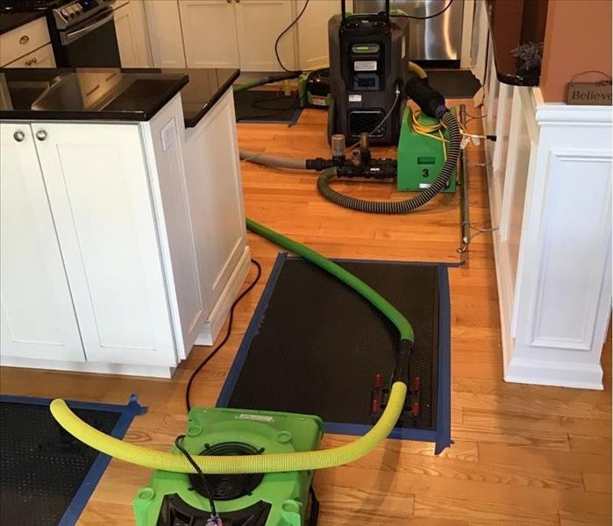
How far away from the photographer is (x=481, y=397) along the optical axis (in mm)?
2176

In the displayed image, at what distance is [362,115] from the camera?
385 centimetres

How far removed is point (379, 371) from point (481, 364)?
1.10ft

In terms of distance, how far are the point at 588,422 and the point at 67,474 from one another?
4.91ft

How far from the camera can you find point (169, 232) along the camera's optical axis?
2020 mm

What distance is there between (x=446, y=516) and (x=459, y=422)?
0.35 m

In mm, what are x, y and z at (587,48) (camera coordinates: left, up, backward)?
(-683, 521, -1728)

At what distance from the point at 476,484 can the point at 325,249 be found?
1.37 metres

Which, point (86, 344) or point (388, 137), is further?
point (388, 137)

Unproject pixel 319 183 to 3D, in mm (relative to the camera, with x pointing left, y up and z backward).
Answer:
(-65, 392, -3510)

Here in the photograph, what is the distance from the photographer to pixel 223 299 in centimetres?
257

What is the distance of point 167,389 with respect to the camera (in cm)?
227

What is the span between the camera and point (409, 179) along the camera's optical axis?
3.46 metres

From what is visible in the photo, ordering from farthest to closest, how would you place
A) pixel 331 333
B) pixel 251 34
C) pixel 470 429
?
pixel 251 34, pixel 331 333, pixel 470 429

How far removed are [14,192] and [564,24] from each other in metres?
1.50

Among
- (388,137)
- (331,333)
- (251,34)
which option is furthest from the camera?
(251,34)

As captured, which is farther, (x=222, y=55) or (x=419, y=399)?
(x=222, y=55)

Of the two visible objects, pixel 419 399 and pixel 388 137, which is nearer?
pixel 419 399

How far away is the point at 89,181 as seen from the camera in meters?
1.91

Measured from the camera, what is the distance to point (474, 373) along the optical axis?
2271 mm

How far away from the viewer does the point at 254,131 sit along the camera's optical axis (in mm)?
4293

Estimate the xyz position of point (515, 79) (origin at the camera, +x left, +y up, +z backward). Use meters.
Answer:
(-0.60, 0.53, -2.04)

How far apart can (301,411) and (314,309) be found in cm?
55
